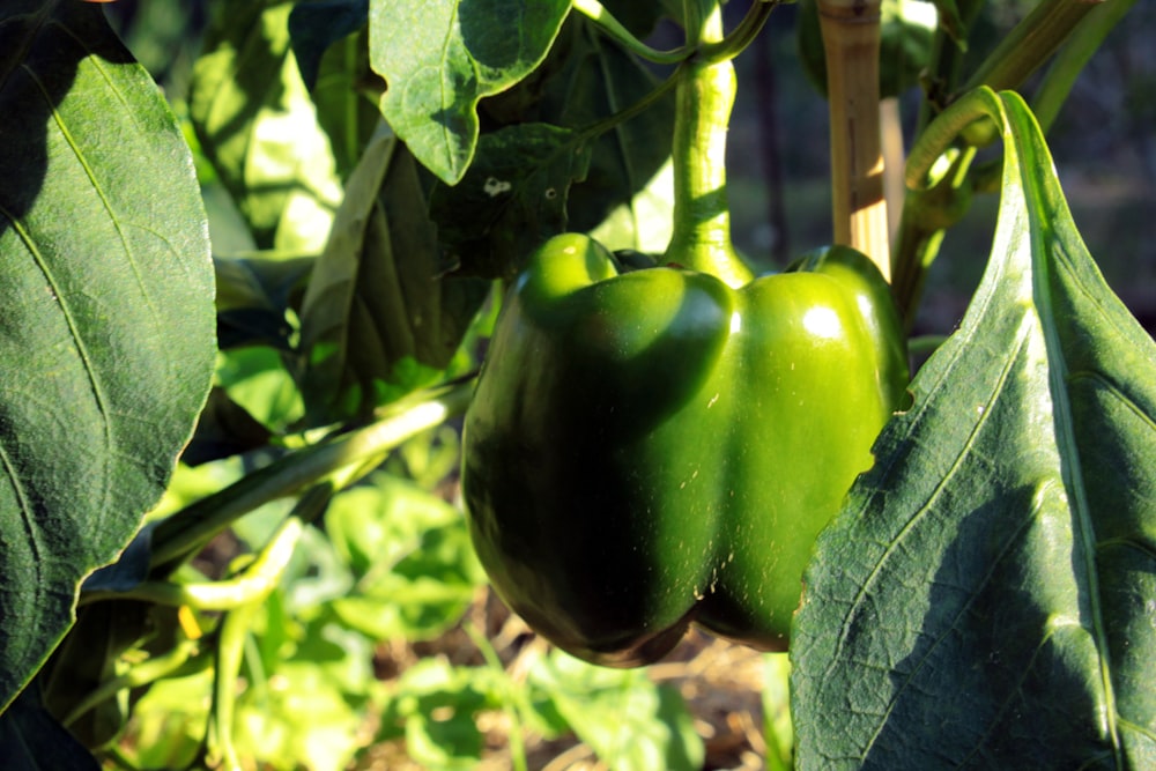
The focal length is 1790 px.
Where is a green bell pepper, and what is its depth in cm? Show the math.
Pixel: (671, 442)
Endpoints: (490, 577), (886, 286)
Size in the image = √((886 − 490)² + (577 − 286)²) = 491 px
Real size ≈ 9.2 cm
Depth = focal length × real size / size in the image = 1790 × 9.2 / 491 = 33.5 cm
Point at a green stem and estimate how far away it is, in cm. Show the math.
Pixel: (299, 473)
Endpoints: (154, 547), (473, 385)
Size in the image = √((473 − 154)² + (547 − 385)²) = 358 px
Real size ≈ 7.9 cm
Depth = focal length × real size / size in the image = 1790 × 7.9 / 358 = 39.5 cm
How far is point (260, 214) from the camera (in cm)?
49.0
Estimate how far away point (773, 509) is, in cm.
33.8
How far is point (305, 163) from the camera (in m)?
0.496
